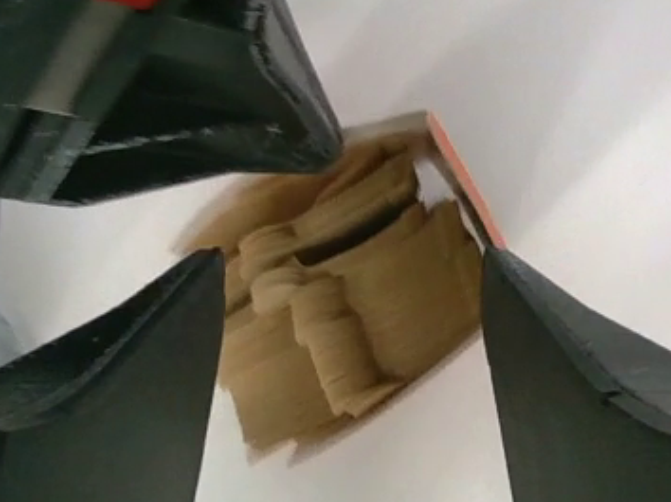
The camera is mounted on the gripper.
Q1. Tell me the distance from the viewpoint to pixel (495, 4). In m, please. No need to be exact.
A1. 0.35m

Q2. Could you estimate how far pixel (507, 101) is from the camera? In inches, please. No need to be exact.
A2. 13in

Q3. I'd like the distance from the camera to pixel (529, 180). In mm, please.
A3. 336mm

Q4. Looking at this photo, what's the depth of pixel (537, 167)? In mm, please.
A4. 337mm

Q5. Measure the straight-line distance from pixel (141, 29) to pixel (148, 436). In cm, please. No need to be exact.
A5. 6cm

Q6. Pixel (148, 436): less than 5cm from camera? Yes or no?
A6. No

